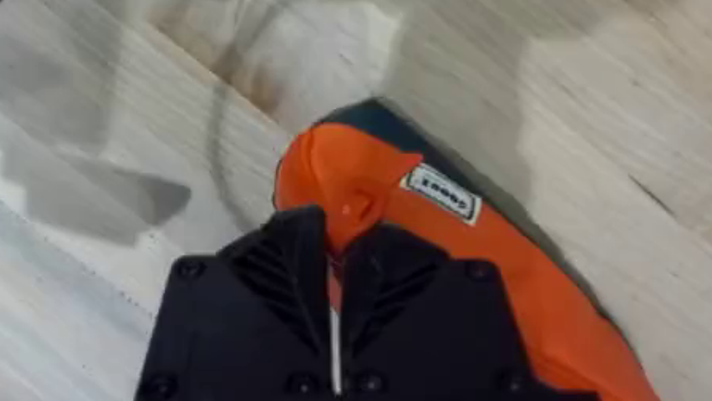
range to pixel (604, 137): 29 centimetres
measured depth of pixel (492, 130): 29 centimetres
lens-to-pixel (481, 284) distance: 14 centimetres
pixel (172, 358) observed depth: 11 centimetres
